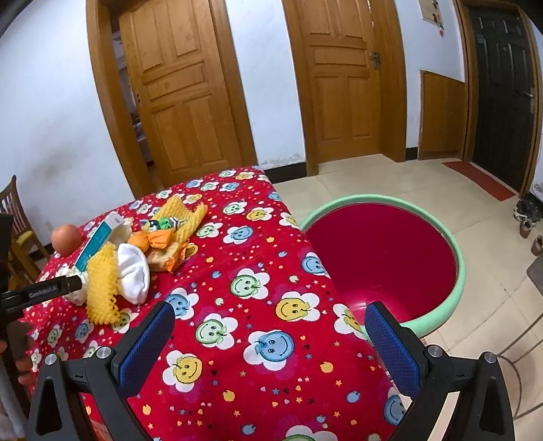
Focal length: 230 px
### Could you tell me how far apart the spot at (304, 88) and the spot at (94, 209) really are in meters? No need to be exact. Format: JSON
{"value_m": 1.9}

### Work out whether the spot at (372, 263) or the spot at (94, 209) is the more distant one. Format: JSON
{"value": "spot at (94, 209)"}

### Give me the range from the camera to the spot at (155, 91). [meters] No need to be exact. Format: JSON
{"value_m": 1.4}

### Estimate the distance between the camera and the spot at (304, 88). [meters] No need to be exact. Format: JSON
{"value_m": 1.3}

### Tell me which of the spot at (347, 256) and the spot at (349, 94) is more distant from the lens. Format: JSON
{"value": "spot at (349, 94)"}

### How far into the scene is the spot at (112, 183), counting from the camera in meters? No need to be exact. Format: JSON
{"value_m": 1.4}

